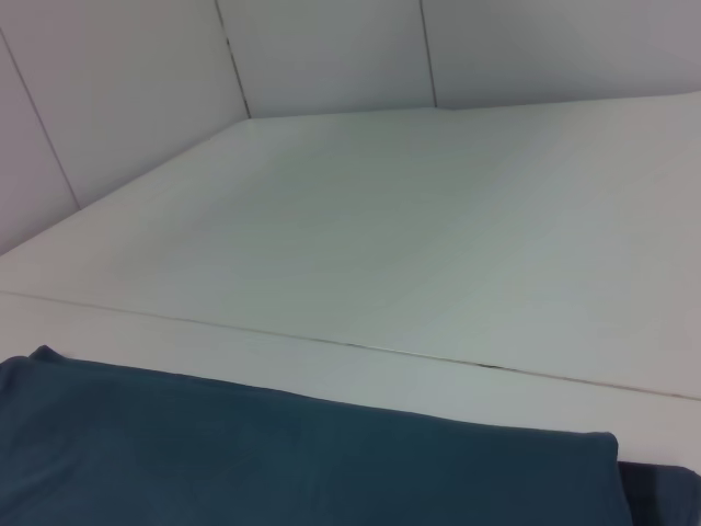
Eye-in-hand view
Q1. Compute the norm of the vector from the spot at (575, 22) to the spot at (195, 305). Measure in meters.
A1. It's about 0.623 m.

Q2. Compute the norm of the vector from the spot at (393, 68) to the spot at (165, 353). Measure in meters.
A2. It's about 0.654 m.

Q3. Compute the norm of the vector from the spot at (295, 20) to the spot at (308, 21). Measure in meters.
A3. It's about 0.026 m.

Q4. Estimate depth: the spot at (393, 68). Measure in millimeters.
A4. Approximately 1054 mm.

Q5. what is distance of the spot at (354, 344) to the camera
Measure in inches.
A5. The spot at (354, 344) sits about 20.7 in away.

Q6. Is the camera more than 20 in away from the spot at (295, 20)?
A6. Yep.

